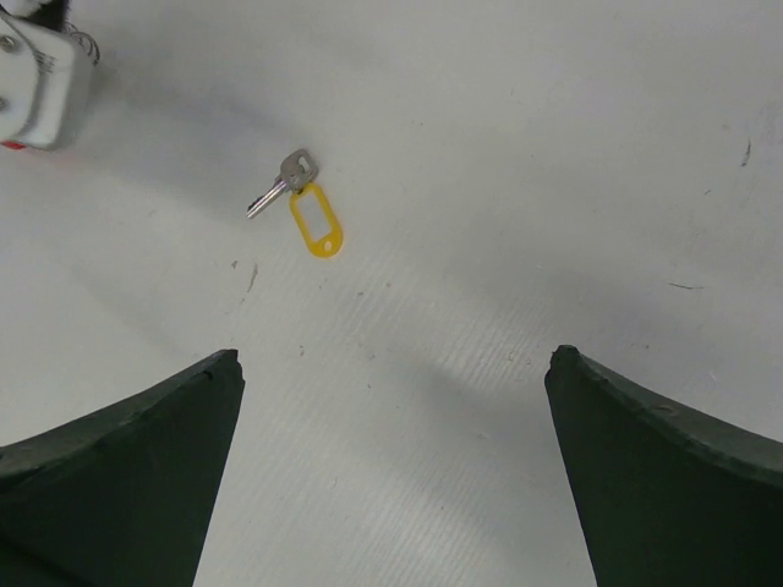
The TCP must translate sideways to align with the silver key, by 5.8 cm left.
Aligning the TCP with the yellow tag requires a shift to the left.
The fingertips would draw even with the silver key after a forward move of 17.9 cm.
